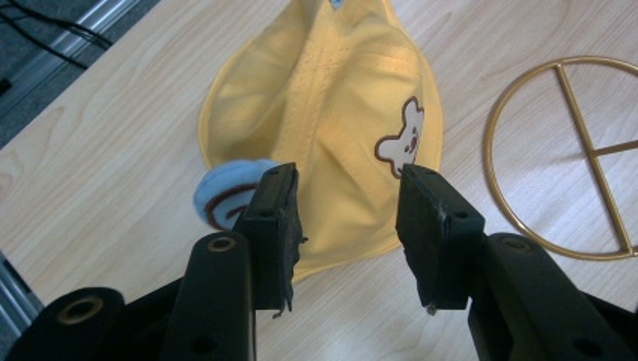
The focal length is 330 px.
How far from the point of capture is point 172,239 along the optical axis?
0.883 feet

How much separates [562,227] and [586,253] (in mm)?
24

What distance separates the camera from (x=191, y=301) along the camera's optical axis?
5.6 cm

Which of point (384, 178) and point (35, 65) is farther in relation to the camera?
point (35, 65)

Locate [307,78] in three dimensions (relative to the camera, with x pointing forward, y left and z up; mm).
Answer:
(139, 5, 43)

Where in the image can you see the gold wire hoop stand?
(572, 151)

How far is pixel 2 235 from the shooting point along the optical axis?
0.916 ft

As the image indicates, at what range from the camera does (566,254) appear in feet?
0.80

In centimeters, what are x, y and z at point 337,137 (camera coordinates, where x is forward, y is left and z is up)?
(17.1, -1.0, 2.3)

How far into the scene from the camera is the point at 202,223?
0.27 meters

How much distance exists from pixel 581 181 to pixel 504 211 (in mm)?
64

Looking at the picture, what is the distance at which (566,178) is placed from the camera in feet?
0.83

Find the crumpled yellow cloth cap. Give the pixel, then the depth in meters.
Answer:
(331, 113), 0.168 meters

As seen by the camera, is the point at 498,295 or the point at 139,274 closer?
the point at 498,295

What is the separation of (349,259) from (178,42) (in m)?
0.24

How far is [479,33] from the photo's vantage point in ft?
0.88

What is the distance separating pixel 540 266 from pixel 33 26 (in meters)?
1.39

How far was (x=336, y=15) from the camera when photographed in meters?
0.15
